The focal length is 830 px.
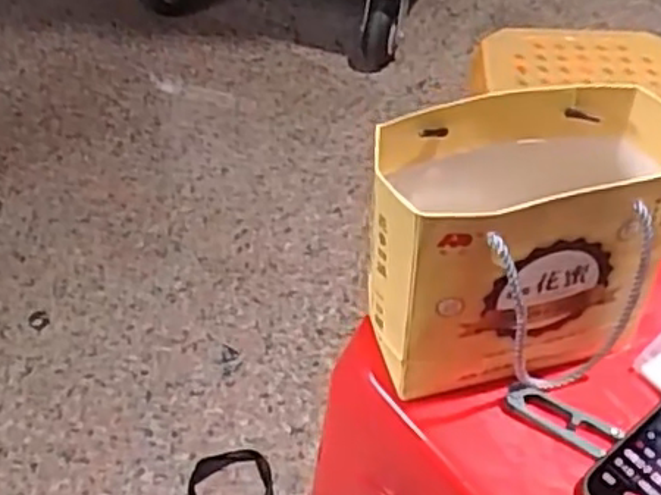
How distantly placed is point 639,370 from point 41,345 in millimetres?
817

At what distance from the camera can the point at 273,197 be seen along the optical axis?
128.3 cm

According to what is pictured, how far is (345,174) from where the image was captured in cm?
130.8

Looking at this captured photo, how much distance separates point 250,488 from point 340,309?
287 mm

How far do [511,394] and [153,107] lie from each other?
1048 mm

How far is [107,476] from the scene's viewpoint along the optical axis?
97.7cm

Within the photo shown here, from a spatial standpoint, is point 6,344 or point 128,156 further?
point 128,156

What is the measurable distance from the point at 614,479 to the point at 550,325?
0.087m

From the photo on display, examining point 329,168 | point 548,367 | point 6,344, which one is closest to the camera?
point 548,367

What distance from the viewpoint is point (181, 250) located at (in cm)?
120.6

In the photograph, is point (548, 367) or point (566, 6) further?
point (566, 6)

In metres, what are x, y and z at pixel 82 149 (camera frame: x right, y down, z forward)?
(-0.393, -0.157, 1.351)

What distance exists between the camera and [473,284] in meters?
0.411

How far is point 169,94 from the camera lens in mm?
1506

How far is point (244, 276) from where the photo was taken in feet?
3.854

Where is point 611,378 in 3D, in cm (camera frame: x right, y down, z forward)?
(16.8, 7.8, 49.2)

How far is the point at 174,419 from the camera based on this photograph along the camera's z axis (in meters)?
1.029

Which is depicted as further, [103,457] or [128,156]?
[128,156]

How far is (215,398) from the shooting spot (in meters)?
1.052

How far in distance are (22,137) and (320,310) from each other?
1.907 ft

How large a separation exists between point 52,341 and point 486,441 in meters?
0.772

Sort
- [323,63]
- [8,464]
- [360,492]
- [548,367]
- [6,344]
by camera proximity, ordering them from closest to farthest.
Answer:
[548,367] → [360,492] → [8,464] → [6,344] → [323,63]

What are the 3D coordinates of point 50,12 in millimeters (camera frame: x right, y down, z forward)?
(-534, -450, 1625)
